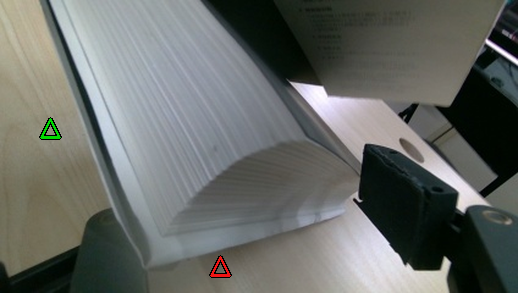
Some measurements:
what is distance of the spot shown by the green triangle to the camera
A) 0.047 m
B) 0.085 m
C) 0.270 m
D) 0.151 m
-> D
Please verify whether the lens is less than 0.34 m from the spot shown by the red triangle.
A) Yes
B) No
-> A
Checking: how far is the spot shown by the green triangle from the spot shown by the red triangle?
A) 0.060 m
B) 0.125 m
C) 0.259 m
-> B
